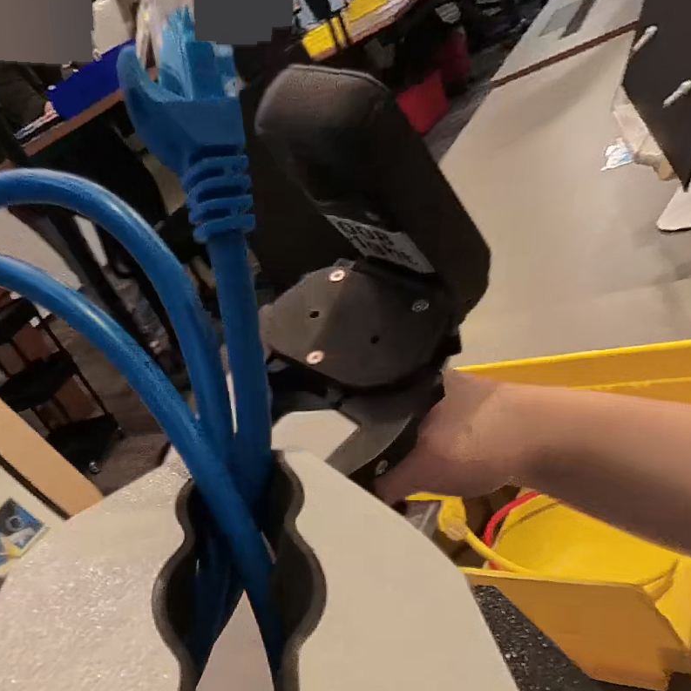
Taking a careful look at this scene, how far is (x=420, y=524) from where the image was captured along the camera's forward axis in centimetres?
54.8

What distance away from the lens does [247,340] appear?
0.376ft

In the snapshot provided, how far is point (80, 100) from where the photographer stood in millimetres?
2475

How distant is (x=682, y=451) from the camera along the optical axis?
316mm
